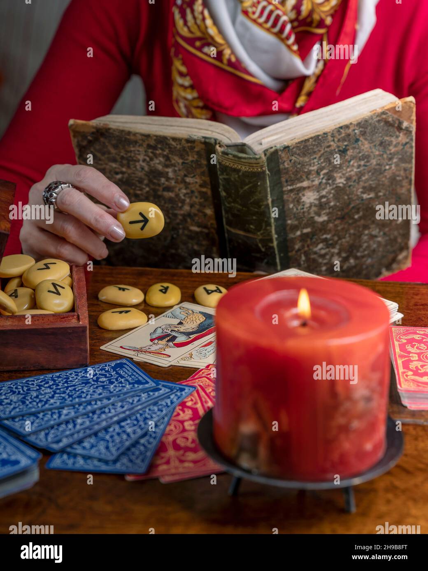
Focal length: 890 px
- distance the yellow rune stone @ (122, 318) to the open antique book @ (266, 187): 22 centimeters.
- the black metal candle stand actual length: 10 centimeters.
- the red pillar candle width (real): 11 centimeters.
